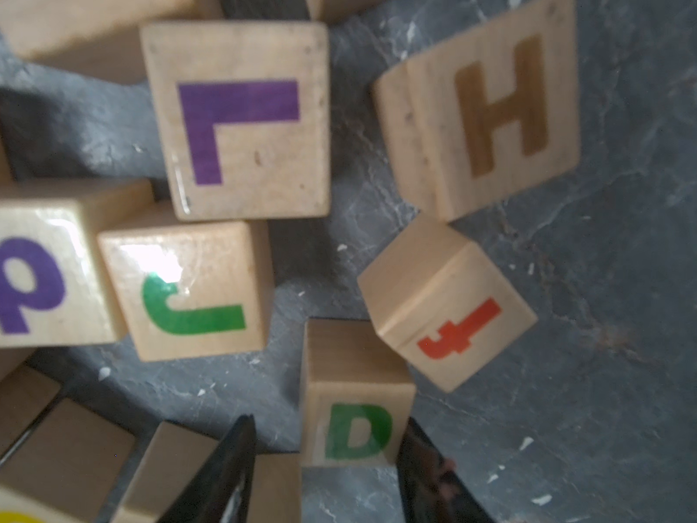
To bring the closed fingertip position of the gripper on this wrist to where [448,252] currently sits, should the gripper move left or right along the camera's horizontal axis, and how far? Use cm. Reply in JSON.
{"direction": "right", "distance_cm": 2.9}

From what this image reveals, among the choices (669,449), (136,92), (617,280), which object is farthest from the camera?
(669,449)

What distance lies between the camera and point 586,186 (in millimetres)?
97

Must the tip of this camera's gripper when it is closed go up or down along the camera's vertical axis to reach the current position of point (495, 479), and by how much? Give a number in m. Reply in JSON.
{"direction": "down", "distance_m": 0.050}

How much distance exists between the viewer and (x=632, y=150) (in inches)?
3.71

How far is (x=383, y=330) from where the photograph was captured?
2.79 inches

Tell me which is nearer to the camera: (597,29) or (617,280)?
(597,29)

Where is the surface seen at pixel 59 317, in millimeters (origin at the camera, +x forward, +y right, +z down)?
(57, -60, 11)

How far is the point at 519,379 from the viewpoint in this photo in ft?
0.41

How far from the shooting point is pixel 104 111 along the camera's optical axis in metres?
0.07

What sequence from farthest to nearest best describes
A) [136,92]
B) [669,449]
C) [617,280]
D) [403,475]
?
[669,449] > [617,280] > [403,475] > [136,92]

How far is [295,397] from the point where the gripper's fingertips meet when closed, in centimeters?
2.3

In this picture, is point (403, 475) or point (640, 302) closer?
point (403, 475)

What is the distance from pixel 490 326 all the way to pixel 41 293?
0.10 metres

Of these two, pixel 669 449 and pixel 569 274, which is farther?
pixel 669 449

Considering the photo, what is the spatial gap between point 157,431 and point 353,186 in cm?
10.7

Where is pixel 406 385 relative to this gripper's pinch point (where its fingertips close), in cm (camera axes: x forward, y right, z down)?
(-1.7, 2.1, -2.0)

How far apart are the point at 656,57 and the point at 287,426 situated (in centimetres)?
16.0

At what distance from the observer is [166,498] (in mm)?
89

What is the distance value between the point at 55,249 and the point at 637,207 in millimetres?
159

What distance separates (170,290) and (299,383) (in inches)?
2.59

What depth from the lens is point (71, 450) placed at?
0.09 meters

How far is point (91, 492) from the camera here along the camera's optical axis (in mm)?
86

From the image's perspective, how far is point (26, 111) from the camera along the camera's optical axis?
66 millimetres

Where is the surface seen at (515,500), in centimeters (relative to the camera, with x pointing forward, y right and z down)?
(15.9, 8.7, 11.7)

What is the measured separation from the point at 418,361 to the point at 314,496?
10.6 centimetres

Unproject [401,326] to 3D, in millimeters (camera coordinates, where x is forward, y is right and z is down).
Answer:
(71, 12, 14)
